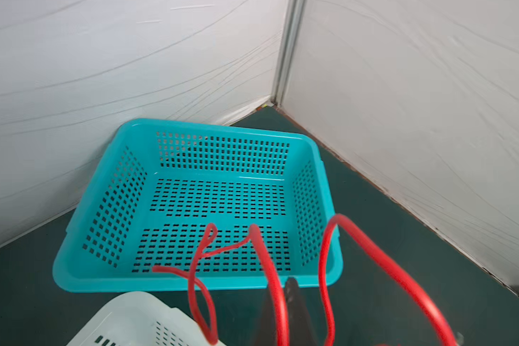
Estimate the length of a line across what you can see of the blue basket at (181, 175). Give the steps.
Actual size ≈ 35.8 cm
Edges: (78, 206), (332, 202)
Size in the image = √((332 − 78)² + (206 − 202)²) = 254 px
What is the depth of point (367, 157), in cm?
63.0
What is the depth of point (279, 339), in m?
0.07
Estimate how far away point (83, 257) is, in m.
0.29
